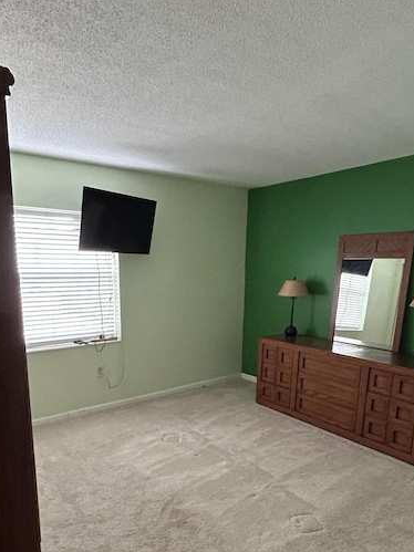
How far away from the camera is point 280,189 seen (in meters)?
4.51

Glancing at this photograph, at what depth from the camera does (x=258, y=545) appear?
173 cm

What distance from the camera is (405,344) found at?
3.36 metres

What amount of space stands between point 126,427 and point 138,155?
2472 millimetres

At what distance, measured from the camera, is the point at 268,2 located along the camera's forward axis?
5.03ft

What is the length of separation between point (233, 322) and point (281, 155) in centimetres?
217

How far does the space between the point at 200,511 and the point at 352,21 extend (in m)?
2.49

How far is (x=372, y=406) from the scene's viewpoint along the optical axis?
295 centimetres

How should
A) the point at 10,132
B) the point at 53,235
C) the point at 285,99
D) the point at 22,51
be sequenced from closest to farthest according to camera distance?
the point at 22,51, the point at 285,99, the point at 10,132, the point at 53,235

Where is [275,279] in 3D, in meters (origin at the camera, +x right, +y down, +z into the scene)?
(0.80, 0.10, 4.52)

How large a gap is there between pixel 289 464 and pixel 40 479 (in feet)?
6.07

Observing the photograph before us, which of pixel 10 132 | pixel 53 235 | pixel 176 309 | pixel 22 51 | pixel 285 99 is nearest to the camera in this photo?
pixel 22 51

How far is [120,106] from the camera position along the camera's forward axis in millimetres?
2399

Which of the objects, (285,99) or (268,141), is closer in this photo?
(285,99)

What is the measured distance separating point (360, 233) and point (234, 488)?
8.80 ft

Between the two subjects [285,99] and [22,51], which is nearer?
[22,51]

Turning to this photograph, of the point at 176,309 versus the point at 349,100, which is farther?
the point at 176,309

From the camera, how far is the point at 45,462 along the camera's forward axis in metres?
2.48

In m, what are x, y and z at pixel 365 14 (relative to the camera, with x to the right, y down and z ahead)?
(0.58, -0.94, 1.62)

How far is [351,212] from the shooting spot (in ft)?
12.7

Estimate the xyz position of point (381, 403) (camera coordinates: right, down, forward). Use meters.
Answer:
(1.41, 1.06, 2.90)

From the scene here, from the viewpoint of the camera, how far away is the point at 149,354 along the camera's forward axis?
4.01 m

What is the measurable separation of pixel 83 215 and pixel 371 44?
8.03ft
